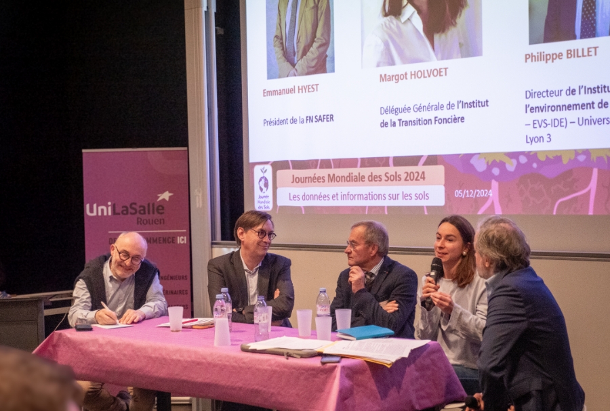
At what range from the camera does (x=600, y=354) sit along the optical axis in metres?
3.52

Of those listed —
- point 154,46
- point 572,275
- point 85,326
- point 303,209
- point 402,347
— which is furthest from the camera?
point 154,46

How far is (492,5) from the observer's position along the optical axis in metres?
3.80

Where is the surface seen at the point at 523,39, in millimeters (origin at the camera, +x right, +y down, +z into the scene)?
(1330, -1010, 3701)

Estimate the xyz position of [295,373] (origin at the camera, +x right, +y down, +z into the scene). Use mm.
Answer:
(-36, 619, 2240)

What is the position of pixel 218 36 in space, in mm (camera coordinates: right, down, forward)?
(-705, -1382, 4961)

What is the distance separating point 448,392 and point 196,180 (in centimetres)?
297

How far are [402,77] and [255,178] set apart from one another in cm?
139

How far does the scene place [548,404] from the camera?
2.18 m

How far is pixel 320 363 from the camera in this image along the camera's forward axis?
7.24ft

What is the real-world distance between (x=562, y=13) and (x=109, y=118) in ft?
12.6

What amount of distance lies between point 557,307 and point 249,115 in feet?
9.89

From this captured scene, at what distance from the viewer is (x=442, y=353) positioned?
8.30 ft

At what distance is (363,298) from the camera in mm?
2980

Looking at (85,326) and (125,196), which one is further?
(125,196)

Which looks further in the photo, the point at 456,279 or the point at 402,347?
the point at 456,279

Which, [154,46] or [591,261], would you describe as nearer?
[591,261]

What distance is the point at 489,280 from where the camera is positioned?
97.3 inches

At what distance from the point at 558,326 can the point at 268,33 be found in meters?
3.23

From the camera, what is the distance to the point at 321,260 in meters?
4.45

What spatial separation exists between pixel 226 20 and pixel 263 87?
2.48 feet

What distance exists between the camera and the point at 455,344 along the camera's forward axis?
119 inches

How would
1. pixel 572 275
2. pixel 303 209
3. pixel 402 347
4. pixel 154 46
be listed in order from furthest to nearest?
pixel 154 46 → pixel 303 209 → pixel 572 275 → pixel 402 347
